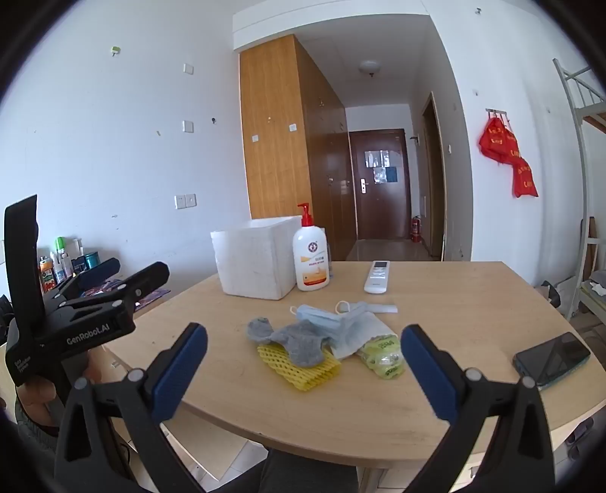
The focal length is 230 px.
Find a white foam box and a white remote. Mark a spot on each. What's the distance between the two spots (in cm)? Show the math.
White foam box: at (253, 254), depth ≈ 48.7 cm
White remote: at (377, 278), depth ≈ 51.3 cm
Offset across the image ≈ 28.1 cm
Depth offset = 51.3 - 48.7 = 2.6 cm
Straight-line distance = sqrt(offset across the image^2 + depth offset^2) = sqrt(28.1^2 + 2.6^2) = 28.2 cm
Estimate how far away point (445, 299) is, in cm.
40.9
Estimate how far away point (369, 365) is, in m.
0.270
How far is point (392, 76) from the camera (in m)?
2.267
